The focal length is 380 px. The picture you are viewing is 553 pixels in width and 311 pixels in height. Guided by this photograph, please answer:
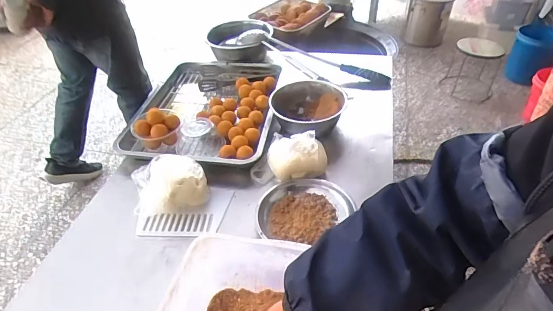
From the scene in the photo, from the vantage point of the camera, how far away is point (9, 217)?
190.5 centimetres

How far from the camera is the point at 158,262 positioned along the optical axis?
66.0 cm

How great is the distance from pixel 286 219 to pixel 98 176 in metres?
1.694

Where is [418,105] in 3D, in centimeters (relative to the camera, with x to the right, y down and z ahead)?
(99.6, -34.9, 261.6)

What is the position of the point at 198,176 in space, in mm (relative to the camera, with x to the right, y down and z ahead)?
(-152, 40, 735)

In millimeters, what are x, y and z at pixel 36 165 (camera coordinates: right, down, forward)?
(-1363, 56, 2160)

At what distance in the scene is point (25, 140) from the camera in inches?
93.03

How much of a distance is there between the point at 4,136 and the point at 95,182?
2.862 feet

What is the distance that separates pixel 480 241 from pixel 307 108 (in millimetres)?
724

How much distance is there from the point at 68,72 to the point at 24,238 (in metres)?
0.809

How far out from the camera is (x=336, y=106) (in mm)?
939

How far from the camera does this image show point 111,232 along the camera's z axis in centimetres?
70.1

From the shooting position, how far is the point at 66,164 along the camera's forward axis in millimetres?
1895

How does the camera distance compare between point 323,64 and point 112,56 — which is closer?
point 323,64

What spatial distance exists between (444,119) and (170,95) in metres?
1.995

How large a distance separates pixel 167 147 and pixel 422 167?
5.196 feet

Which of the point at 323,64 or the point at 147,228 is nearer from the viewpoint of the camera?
the point at 147,228

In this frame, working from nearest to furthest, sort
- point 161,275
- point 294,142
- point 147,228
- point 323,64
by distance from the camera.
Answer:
point 161,275 → point 147,228 → point 294,142 → point 323,64

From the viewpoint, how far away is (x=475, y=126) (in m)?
2.415

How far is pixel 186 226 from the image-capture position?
28.72 inches

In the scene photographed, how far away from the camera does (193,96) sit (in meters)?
1.076

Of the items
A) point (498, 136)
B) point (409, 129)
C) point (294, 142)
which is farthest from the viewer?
point (409, 129)

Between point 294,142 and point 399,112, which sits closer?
point 294,142
